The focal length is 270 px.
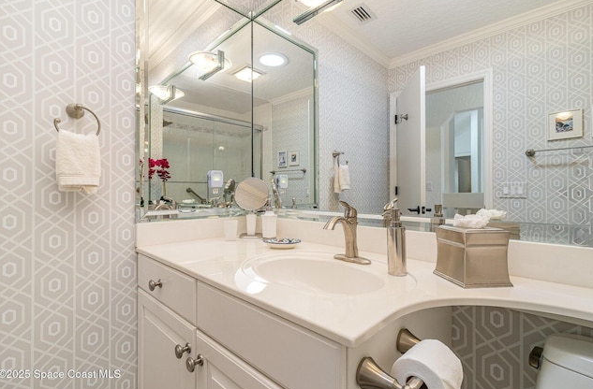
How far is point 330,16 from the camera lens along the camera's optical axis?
4.49 feet

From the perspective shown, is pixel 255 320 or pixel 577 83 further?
pixel 577 83

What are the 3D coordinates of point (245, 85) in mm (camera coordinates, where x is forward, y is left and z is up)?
(1703, 322, 697)

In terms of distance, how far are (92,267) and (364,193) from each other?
3.68 ft

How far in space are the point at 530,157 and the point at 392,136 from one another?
472 millimetres

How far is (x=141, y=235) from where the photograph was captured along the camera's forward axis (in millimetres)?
1139

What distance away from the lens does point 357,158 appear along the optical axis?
48.2 inches

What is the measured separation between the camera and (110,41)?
1046mm

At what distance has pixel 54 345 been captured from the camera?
0.93 metres

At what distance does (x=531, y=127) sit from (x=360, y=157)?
1.92 ft

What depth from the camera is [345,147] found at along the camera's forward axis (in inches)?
50.7

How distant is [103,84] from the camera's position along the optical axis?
1027 millimetres

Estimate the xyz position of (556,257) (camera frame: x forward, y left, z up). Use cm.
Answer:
(69, -68, -16)

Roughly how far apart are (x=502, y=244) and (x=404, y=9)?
97 cm

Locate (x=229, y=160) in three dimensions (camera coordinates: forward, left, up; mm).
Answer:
(1611, 407, 207)

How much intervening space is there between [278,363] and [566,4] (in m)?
1.20

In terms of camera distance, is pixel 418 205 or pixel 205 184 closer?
pixel 418 205

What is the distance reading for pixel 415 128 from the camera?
105 centimetres

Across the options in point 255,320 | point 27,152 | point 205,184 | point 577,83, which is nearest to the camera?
point 255,320

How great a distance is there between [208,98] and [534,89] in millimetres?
1455

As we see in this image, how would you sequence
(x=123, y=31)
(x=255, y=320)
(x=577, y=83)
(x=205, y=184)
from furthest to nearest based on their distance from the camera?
(x=205, y=184)
(x=123, y=31)
(x=577, y=83)
(x=255, y=320)

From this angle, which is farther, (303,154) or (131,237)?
(303,154)

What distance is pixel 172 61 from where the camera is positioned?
1.39 metres
